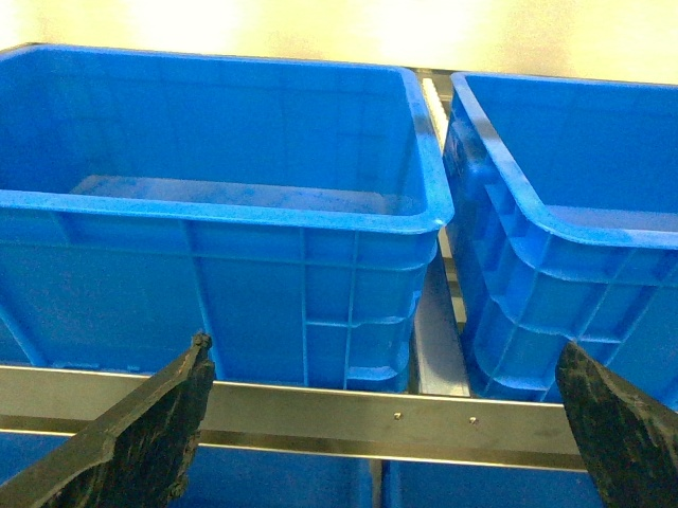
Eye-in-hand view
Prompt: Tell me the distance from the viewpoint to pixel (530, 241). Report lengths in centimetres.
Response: roughly 24 centimetres

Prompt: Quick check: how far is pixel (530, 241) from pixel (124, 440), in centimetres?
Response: roughly 23 centimetres

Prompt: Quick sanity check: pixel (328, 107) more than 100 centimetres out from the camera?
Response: no

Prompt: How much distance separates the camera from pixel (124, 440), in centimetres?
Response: roughly 7 centimetres

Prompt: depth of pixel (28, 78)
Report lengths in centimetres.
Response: roughly 45 centimetres

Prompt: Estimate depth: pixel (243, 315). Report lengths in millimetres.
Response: roughly 266 millimetres

